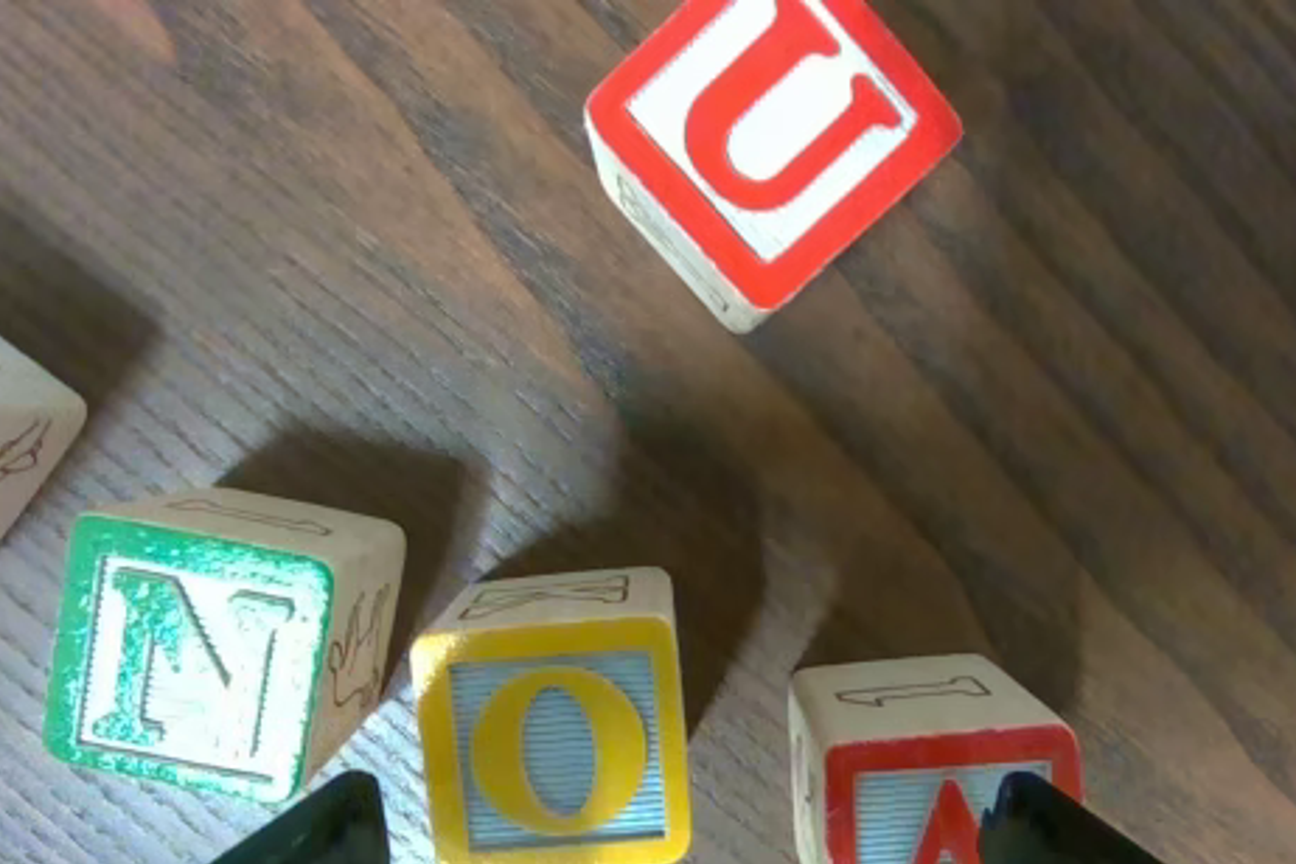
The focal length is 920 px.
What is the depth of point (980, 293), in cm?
12.8
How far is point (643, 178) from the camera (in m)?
0.096
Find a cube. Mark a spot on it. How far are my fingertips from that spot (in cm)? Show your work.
Where the fingertips would meet: at (668, 828), depth: about 9.5 cm
Cube: at (231, 584), depth: about 10.0 cm
Ahead = object depth - fingertip depth = 10.0 - 9.5 = 0.5 cm
Right of the fingertips: about -4.8 cm
Down from the fingertips: about -2.5 cm
Total distance = sqrt(ahead^2 + right^2 + down^2) = sqrt(0.5^2 + (-4.8)^2 + (-2.5)^2) = 5.4 cm
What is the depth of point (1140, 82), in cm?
12.5
